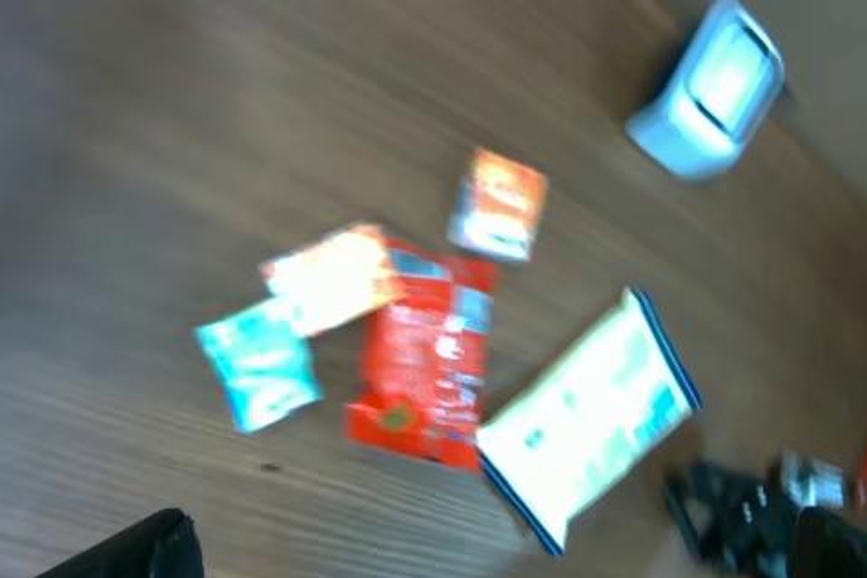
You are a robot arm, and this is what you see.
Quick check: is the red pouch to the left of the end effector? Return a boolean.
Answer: True
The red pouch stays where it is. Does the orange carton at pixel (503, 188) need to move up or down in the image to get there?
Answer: Down.
